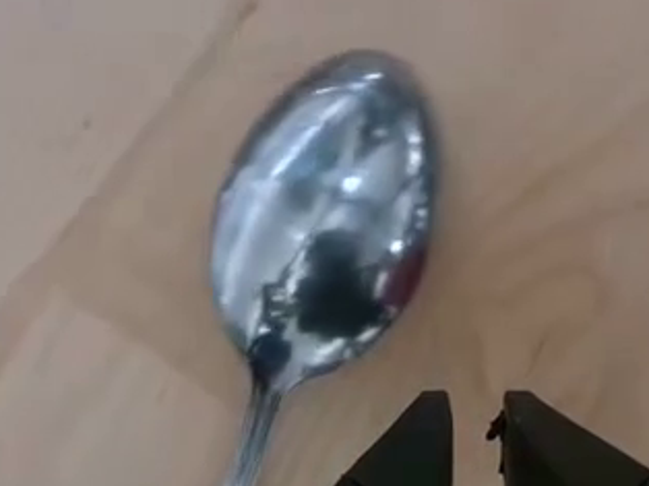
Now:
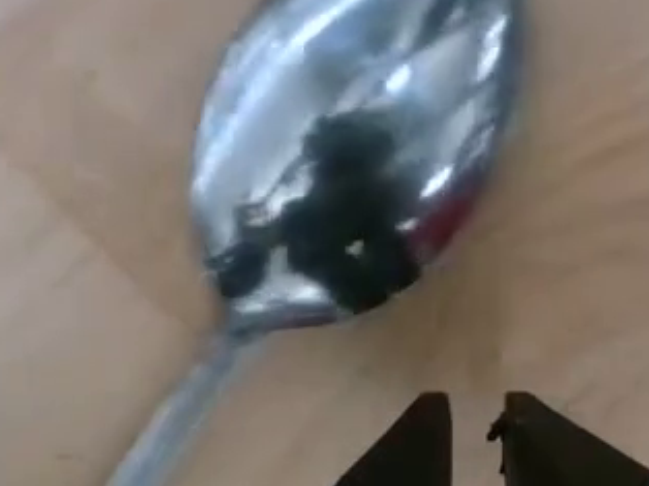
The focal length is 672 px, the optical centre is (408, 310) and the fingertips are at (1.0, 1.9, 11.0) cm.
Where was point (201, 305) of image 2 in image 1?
[244, 387]
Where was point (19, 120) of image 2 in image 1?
[93, 283]
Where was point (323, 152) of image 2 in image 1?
[308, 245]
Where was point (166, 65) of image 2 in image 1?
[183, 220]
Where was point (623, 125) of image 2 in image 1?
[524, 174]
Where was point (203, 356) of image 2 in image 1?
[249, 421]
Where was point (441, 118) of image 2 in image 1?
[388, 206]
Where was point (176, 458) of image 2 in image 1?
out of view
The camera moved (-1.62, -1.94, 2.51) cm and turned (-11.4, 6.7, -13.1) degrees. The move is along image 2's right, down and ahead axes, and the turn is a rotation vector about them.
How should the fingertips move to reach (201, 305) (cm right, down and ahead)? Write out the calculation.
In image 1: (244, 387)
Lens distortion: small
With the camera's turn undone = (244, 387) rotated by (11.4, -6.7, 13.1) degrees = (159, 204)
Shift in y = 204 - 305 = -101 px
Pixels from centre = 204 - 310 = -106 px
Depth = (focal length * move down - pixels from centre * move ahead) / shift = (672 * (-1.94) - (-106) * 2.51) / (-101) = (-1303.68 - (-266.06)) / (-101) = -1037.62 / (-101) = 10.3 cm
Right of the camera = (x - centre x) * depth / focal length = (201 - 408) * 10.3 / 672 = -3.2 cm
Down from the camera = (y - centre y) * depth / focal length = (305 - 310) * 10.3 / 672 = -0.1 cm
Offset = (right, down, depth) - fingertips = (-3.2, -0.1, 10.3) - (1.0, 1.9, 11.0) = (-4.2, -2.0, -0.7) cm
If I closed now, would that point be between the fingertips? no
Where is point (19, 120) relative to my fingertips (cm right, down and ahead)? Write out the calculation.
In image 1: (93, 283)
Lens distortion: small
With the camera's turn undone = (93, 283) rotated by (11.4, -6.7, 13.1) degrees = (8, 51)
Shift in y = 51 - 120 = -69 px
Pixels from centre = 51 - 310 = -259 px
Depth = (focal length * move down - pixels from centre * move ahead) / shift = (672 * (-1.94) - (-259) * 2.51) / (-69) = (-1303.68 - (-650.09)) / (-69) = -653.59 / (-69) = 9.5 cm
Right of the camera = (x - centre x) * depth / focal length = (19 - 408) * 9.5 / 672 = -5.5 cm
Down from the camera = (y - centre y) * depth / focal length = (120 - 310) * 9.5 / 672 = -2.7 cm
Offset = (right, down, depth) - fingertips = (-5.5, -2.7, 9.5) - (1.0, 1.9, 11.0) = (-6.5, -4.6, -1.5) cm
If I closed now, would that point be between the fingertips? no
